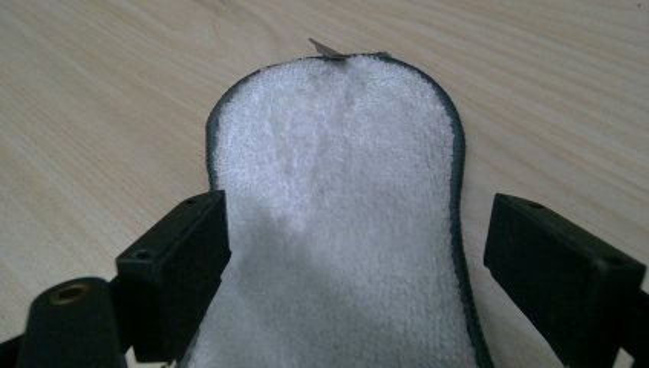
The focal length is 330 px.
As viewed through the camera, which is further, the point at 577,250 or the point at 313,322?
the point at 313,322

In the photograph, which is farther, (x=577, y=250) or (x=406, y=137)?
(x=406, y=137)

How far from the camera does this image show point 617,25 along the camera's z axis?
0.148 metres

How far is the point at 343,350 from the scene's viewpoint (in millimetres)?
110

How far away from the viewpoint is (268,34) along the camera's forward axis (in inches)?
6.41

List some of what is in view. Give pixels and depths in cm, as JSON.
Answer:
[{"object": "insole", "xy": [337, 207], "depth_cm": 10.7}]

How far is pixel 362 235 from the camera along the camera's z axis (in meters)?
0.101

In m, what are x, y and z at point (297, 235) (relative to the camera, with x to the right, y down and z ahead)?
(-0.009, 0.017, 0.109)

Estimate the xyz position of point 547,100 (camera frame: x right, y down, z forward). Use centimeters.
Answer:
(9.3, -3.5, 13.8)

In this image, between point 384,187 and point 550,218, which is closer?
point 550,218

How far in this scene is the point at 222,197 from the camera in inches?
3.55

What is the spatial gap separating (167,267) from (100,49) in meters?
0.159

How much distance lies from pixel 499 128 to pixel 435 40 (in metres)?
0.051

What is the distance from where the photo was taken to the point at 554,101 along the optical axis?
137 mm

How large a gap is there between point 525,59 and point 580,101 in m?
0.029

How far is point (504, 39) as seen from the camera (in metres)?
0.150

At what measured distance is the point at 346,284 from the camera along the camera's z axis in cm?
10.6

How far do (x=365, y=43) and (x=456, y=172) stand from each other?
7.5 cm
